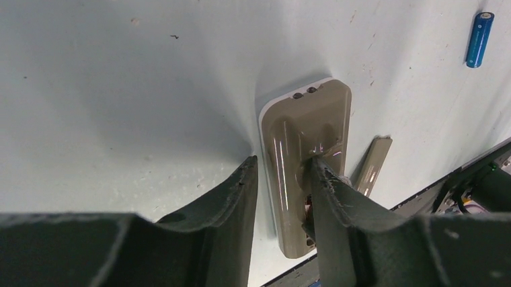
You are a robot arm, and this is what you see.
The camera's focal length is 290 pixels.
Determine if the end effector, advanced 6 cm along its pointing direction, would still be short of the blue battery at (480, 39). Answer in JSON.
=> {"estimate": true}
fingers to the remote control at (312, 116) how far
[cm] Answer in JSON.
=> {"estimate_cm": 3.2}
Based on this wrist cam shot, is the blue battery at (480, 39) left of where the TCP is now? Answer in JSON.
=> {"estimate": false}
